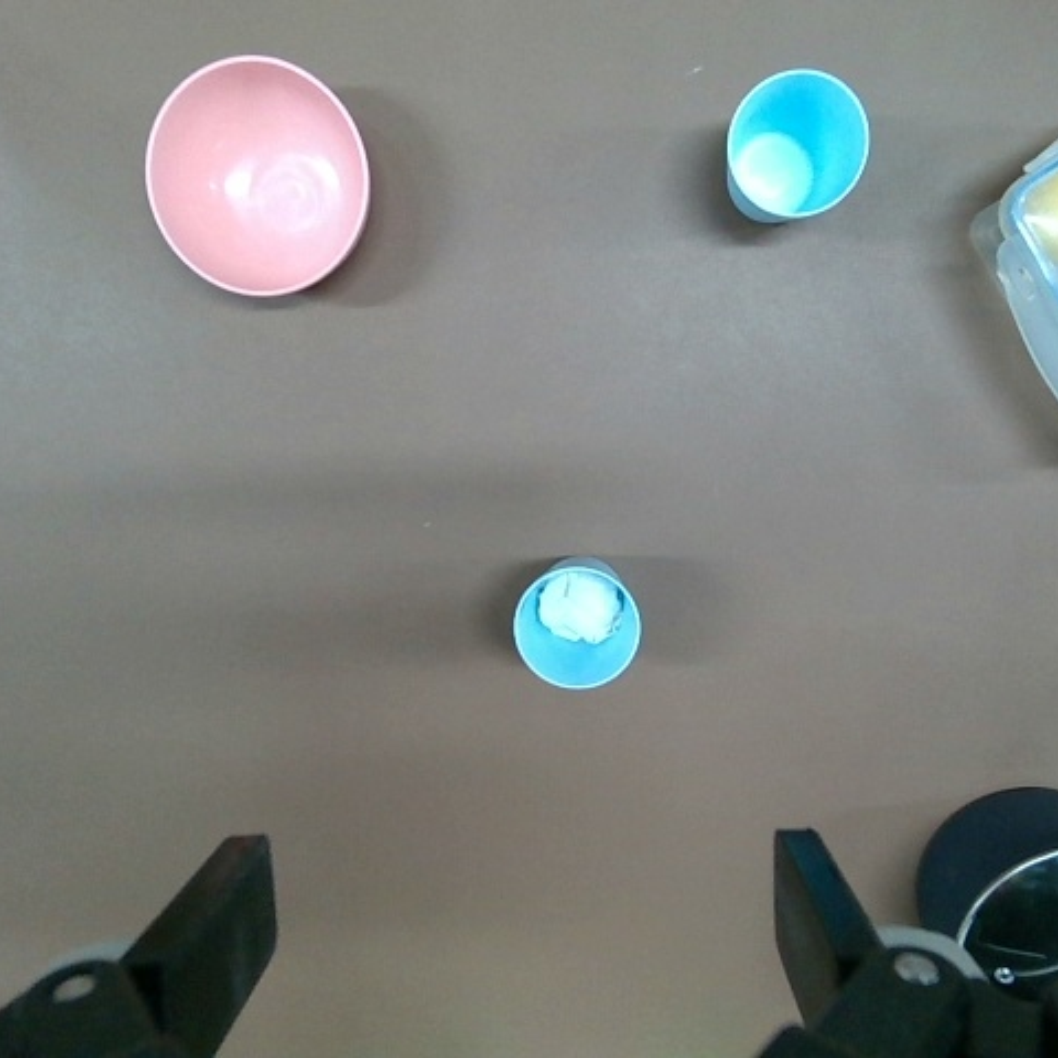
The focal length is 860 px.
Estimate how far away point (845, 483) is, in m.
0.568
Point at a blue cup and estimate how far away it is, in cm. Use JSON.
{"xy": [801, 133], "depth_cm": 51.3}
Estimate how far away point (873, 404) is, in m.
0.557
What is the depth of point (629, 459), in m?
0.571
